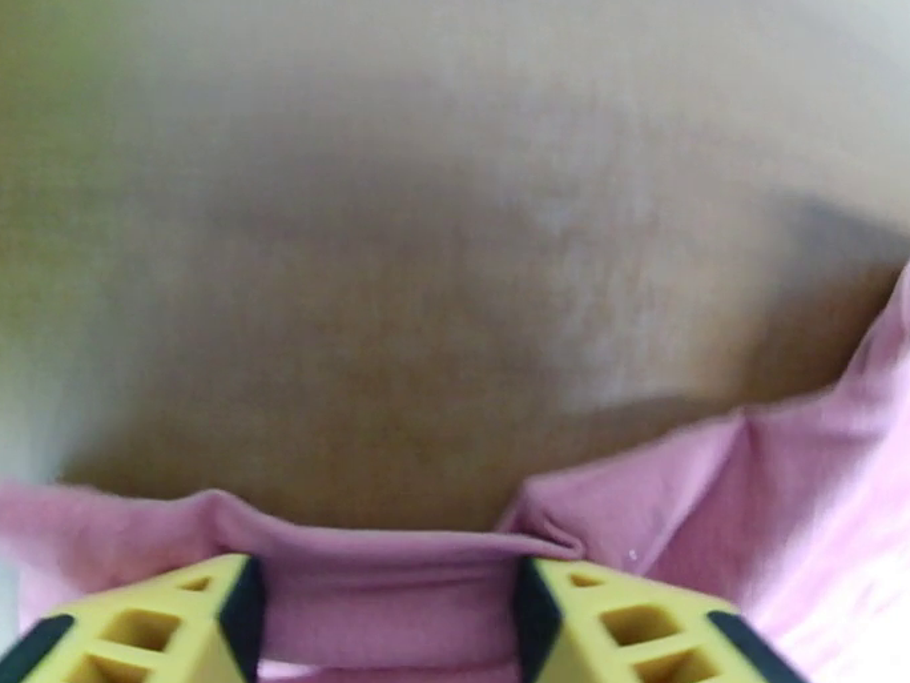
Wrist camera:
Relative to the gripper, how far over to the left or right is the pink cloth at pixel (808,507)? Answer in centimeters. Maybe 7.5 cm right.
